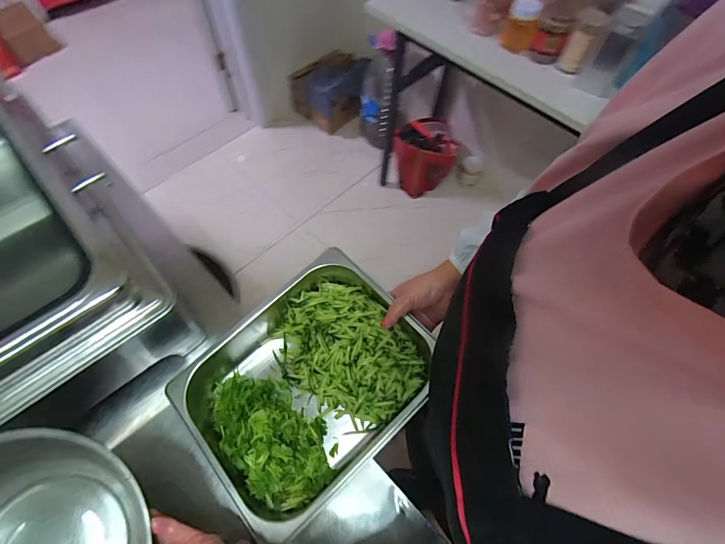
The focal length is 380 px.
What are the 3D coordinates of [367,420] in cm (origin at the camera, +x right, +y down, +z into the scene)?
(0.7, 21.1, 54.2)

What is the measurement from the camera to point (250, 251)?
161.8 cm

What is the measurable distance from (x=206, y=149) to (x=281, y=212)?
2.099 ft

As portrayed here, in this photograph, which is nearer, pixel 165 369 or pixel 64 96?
pixel 165 369

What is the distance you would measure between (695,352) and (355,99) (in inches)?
73.73

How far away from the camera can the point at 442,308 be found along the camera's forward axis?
0.535m

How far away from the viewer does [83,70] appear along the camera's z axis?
1824mm

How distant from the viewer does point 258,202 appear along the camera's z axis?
5.410ft

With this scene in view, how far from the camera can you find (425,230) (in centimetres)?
165.7

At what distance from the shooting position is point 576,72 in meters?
1.011

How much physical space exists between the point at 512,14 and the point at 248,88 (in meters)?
1.260

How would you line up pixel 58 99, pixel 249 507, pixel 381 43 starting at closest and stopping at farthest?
pixel 249 507 → pixel 381 43 → pixel 58 99

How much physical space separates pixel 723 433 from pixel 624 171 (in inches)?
5.80

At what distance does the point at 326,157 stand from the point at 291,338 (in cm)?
143.6

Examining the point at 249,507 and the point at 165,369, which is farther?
the point at 165,369

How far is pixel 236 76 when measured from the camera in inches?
69.52

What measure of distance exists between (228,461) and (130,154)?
182.2cm

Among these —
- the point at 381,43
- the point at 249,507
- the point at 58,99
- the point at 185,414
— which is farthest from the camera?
the point at 58,99

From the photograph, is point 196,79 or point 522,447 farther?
point 196,79

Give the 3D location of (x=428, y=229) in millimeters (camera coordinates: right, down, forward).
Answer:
(285, -184, 1653)

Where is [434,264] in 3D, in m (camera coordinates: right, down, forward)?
(0.299, -0.031, 1.602)

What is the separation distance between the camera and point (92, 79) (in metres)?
1.765

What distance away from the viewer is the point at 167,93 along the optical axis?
176.7 cm
